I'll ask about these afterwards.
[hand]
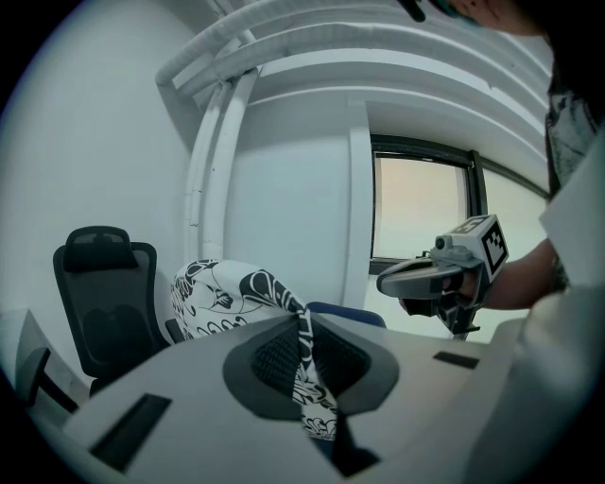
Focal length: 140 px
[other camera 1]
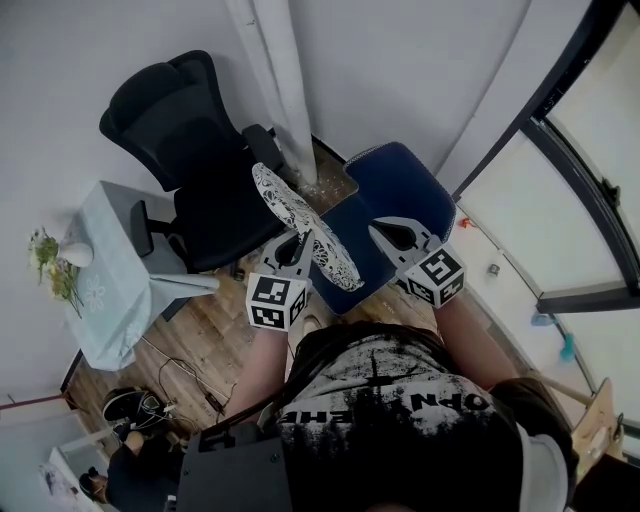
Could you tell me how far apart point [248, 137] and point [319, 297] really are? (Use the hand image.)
99.3 cm
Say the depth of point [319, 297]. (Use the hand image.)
65.3 cm
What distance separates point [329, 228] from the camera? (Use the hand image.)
62.9 cm
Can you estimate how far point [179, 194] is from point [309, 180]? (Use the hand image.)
85.4 cm
